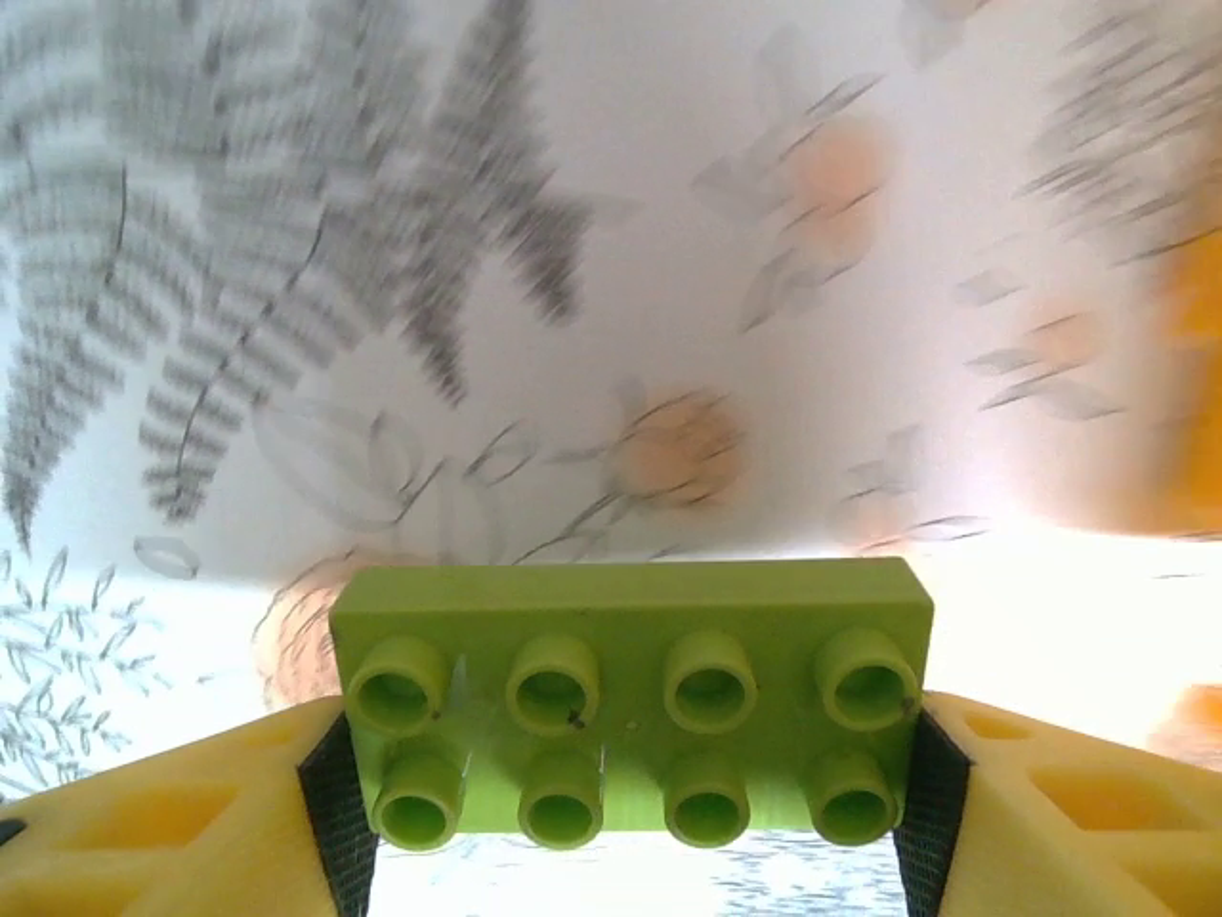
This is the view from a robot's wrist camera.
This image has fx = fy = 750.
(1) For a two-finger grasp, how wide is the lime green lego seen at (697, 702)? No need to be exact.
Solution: Probably around 3 cm.
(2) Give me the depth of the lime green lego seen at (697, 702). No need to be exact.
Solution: It's roughly 8 cm from the lens.
